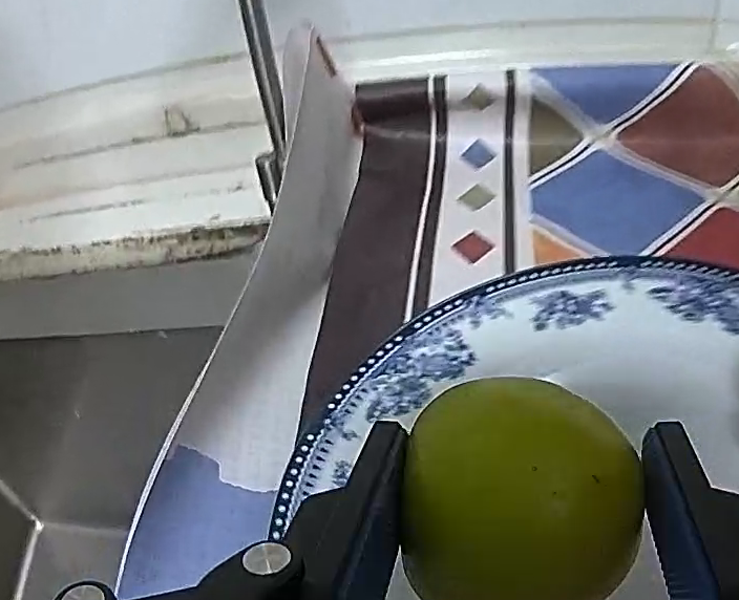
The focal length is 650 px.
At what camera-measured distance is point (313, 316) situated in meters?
0.26

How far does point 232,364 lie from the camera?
21.2cm

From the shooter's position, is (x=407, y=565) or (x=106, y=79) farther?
(x=106, y=79)

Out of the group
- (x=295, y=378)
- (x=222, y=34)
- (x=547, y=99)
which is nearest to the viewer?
(x=295, y=378)

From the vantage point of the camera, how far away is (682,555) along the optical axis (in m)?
0.08

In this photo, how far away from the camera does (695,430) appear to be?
182 mm

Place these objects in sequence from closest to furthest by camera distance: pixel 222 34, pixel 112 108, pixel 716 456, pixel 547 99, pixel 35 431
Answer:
1. pixel 716 456
2. pixel 35 431
3. pixel 547 99
4. pixel 222 34
5. pixel 112 108

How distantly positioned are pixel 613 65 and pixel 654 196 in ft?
0.24

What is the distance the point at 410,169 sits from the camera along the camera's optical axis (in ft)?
1.06

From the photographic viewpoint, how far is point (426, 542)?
0.339 feet

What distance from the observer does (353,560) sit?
8.5cm

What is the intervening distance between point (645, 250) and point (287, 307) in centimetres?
14.9

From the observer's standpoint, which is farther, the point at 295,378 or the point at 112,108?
the point at 112,108

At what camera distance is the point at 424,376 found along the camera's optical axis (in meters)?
0.21

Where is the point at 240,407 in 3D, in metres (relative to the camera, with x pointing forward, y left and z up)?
(0.217, 0.045, -0.036)

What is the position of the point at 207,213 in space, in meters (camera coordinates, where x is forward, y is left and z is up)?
(0.341, 0.089, 0.045)

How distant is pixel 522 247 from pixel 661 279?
0.07 meters

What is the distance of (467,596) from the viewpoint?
101mm

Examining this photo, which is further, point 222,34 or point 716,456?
point 222,34

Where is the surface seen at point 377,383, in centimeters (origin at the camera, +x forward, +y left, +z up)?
(21.3, -0.2, -2.7)

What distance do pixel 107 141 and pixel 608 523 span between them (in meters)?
0.36

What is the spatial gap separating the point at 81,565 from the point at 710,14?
0.40 m

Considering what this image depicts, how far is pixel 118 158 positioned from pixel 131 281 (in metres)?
0.09
